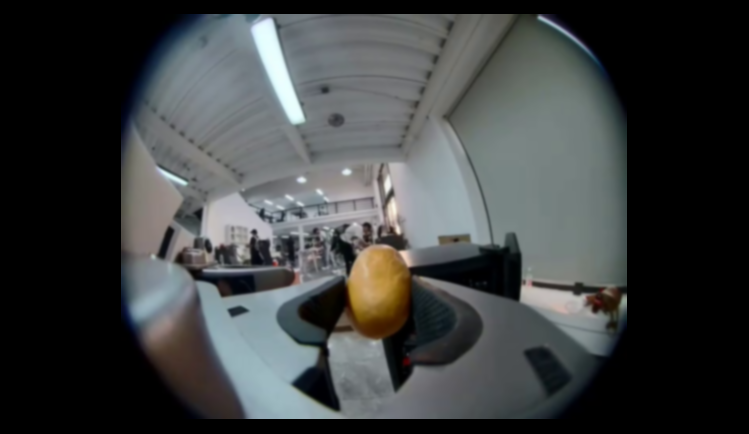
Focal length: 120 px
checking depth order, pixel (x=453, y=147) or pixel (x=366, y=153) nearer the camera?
pixel (x=453, y=147)

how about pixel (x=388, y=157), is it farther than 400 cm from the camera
nope

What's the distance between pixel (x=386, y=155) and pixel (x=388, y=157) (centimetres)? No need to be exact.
8

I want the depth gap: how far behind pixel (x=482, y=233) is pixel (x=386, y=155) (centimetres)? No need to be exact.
150

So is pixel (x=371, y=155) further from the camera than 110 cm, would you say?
yep

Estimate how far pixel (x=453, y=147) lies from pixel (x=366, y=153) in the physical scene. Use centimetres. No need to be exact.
176

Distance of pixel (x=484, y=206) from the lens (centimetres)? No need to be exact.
111

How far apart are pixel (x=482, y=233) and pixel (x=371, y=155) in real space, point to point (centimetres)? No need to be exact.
244

